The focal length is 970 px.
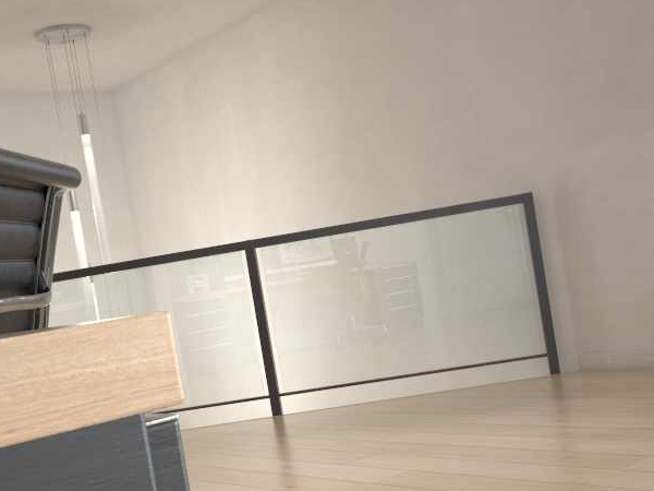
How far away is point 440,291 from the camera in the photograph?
5.35 metres

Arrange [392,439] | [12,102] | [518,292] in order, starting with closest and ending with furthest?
[392,439], [518,292], [12,102]

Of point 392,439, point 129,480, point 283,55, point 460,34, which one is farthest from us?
point 283,55

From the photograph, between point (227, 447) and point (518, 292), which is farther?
point (518, 292)

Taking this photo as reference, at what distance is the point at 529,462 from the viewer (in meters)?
3.28

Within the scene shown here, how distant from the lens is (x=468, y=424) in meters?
4.16

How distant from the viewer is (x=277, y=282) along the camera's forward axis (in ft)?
17.9

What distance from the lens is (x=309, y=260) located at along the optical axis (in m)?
5.42

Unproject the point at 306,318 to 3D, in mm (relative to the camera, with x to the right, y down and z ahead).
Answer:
(-114, 409, 5421)

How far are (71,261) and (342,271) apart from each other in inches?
152

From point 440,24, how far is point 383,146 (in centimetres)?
88

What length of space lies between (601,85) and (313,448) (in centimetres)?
237

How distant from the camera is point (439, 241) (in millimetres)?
5351

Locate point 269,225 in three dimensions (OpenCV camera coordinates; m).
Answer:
(-0.43, -0.15, 7.30)

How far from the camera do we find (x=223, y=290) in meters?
5.47

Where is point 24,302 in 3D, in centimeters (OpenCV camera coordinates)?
(-43, 8, 137)

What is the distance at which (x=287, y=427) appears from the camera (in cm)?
493

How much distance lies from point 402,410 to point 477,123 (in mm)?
1788

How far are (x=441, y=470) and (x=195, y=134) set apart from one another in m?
5.11

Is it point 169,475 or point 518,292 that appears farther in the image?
point 518,292

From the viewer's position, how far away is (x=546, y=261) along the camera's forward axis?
5.36m

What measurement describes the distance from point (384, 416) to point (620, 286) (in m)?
1.41

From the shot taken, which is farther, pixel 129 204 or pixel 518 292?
pixel 129 204
